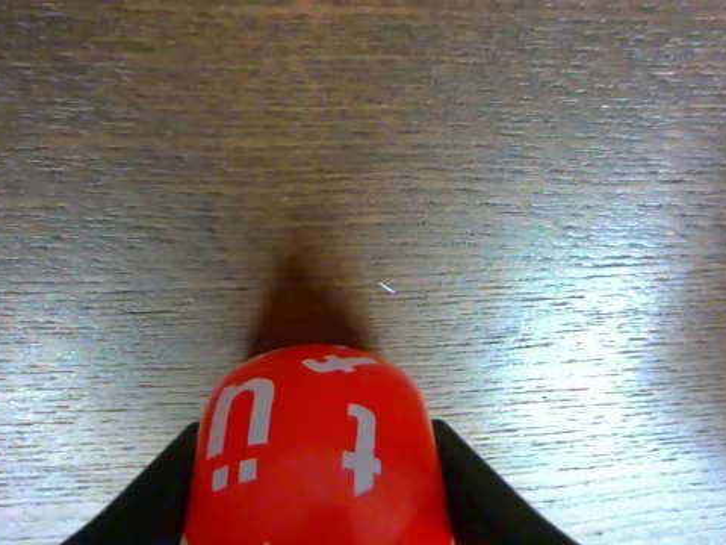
**Depth estimate for point [672, 295], please.**
Around 4.6 in.

**So how far away from us is point [73, 236] in this picture?**
Around 3.8 in.

**How far is point [306, 208] from where the picture was taken?**
Around 3.9 in.

